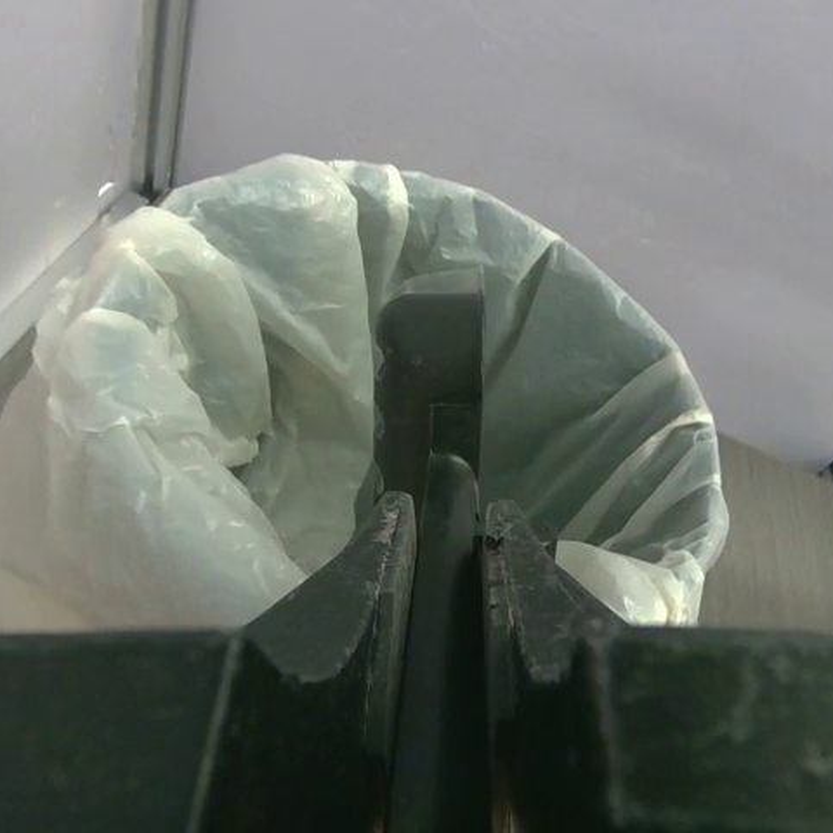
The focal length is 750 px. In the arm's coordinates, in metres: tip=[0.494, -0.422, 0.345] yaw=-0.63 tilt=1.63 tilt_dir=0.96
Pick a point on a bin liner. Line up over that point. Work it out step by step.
Bin liner: pixel (167, 490)
Where the gripper would land: (444, 511)
Error right in the image ≈ -0.057 m
Error up in the image ≈ 0.026 m
Image right, in the arm's axes = (cos(yaw), sin(yaw)) = (cos(-0.63), sin(-0.63)) = (0.808, -0.589)
Image up, in the arm's axes = (-sin(yaw), cos(yaw)) = (0.589, 0.808)
Move = error right * image right + error up * image up = -0.057 * (0.808, -0.589) + 0.026 * (0.589, 0.808) = (-0.031, 0.055) m
New position = tip + move = (0.494, -0.422) + (-0.031, 0.055) = (0.463, -0.367) m
Length of the move = sqrt((-0.031)^2 + 0.055^2) = 0.063 m
Already lined up (within 0.02 m)? 0.063 >= 0.02, so no
